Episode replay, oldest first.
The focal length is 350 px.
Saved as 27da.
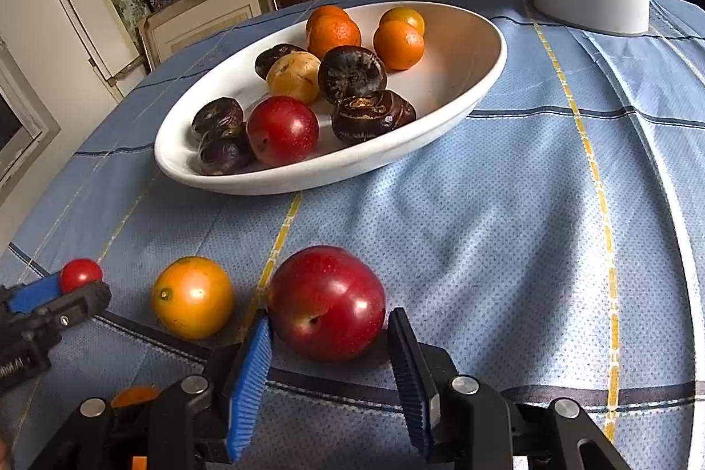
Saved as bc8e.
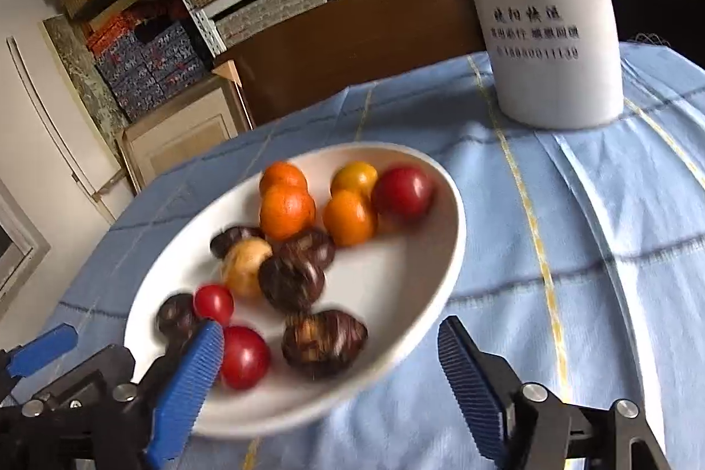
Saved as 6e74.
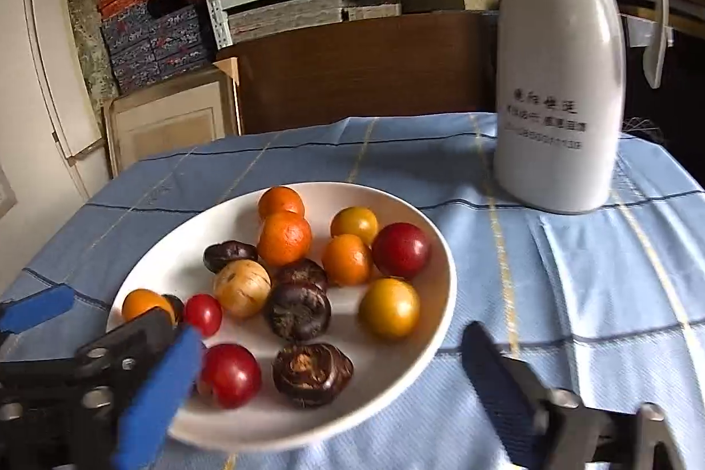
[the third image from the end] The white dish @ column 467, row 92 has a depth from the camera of 143 millimetres.
